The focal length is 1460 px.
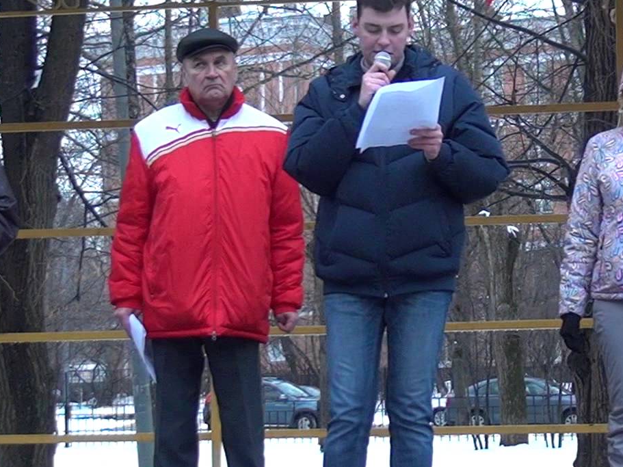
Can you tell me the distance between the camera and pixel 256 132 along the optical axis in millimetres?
4932

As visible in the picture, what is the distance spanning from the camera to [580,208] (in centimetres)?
489

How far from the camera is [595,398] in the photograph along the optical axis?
27.8ft

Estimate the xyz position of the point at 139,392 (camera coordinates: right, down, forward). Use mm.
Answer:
(-1641, 1512, 13968)

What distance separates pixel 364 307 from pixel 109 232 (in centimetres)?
281

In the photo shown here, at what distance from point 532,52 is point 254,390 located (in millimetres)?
11410

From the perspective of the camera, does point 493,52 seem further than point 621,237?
Yes

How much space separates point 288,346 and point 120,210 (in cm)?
1772

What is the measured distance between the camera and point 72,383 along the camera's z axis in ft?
80.7

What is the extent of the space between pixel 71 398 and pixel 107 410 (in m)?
0.73

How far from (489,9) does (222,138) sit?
10.2 m

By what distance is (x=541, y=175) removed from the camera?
12054 mm

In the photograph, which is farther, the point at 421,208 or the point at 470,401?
the point at 470,401

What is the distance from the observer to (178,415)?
4.89 m

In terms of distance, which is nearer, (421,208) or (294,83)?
(421,208)

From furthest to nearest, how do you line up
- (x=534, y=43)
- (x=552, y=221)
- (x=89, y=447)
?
(x=89, y=447), (x=534, y=43), (x=552, y=221)

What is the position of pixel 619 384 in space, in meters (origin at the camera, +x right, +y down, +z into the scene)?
(1.02, 0.50, 4.81)

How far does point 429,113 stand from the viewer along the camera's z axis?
163 inches

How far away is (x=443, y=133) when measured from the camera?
4.42 m

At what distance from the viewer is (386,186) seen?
436 centimetres

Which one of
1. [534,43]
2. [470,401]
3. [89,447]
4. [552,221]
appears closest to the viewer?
[552,221]

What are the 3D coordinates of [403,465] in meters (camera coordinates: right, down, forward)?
(0.27, 0.69, 4.34)

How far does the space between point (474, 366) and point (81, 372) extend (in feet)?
22.0
